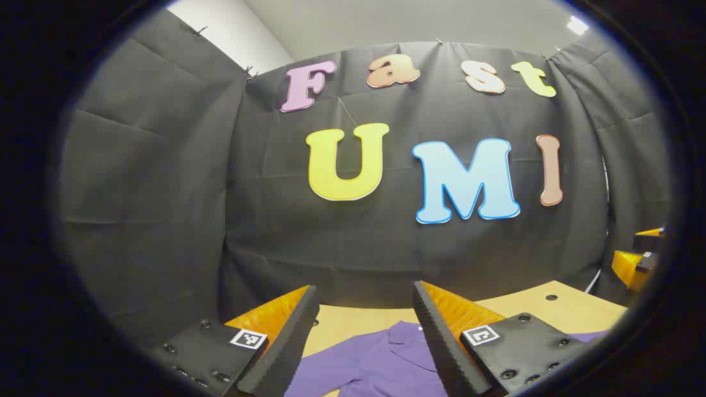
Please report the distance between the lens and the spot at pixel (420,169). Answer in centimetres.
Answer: About 71.2 cm from the camera.
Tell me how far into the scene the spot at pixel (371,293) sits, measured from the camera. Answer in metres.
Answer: 0.698 m or so.
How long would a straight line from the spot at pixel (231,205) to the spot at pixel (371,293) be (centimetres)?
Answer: Close to 82.7 cm.
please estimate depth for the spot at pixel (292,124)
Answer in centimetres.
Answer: Roughly 91.6 cm from the viewpoint.
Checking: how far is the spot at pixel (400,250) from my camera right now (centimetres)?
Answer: Looks like 69.0 cm.
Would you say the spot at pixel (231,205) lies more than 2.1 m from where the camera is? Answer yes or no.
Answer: no
